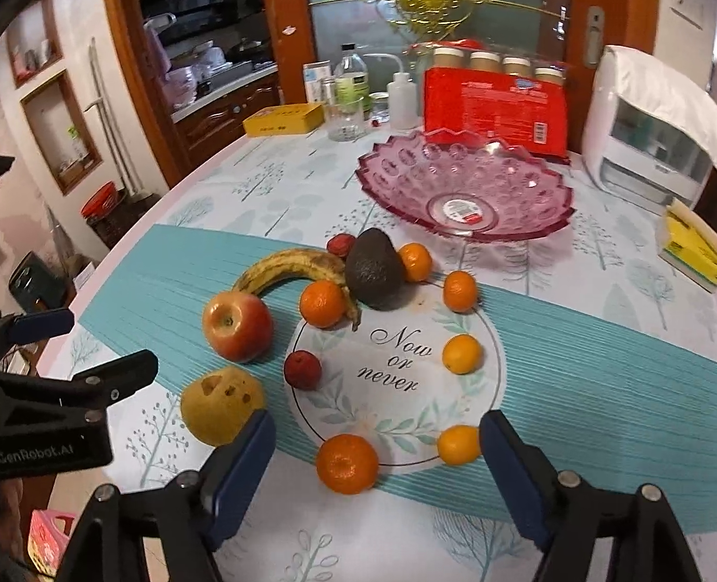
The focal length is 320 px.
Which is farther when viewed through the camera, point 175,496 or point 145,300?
point 145,300

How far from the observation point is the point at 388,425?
0.791 ft

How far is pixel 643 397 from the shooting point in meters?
0.213

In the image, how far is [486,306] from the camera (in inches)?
12.10

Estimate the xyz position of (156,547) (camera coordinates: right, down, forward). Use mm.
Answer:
(-191, 222, 172)

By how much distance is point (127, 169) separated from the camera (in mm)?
1188

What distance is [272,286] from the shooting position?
1.162 feet

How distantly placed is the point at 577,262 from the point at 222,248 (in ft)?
1.550

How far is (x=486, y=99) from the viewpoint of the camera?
0.461m

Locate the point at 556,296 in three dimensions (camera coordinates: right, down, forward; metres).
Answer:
(0.220, 0.000, 0.307)

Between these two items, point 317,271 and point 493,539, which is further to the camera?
point 317,271

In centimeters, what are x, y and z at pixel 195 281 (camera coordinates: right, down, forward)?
(-21.4, -1.8, 38.0)

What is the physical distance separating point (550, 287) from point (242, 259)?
377 mm

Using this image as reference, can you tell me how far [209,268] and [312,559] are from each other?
35.6cm

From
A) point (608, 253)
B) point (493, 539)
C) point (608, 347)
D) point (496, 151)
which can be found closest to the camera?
point (493, 539)

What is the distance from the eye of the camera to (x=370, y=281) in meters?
0.290

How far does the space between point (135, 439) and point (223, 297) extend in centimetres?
18.5

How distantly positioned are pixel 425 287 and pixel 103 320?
45.5 cm

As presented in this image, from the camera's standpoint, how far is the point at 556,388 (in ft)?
0.787

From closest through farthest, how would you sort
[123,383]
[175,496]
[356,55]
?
[175,496] < [123,383] < [356,55]

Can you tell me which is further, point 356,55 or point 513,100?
point 356,55

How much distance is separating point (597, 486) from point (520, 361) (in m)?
0.141

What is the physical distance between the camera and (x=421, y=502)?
0.197m
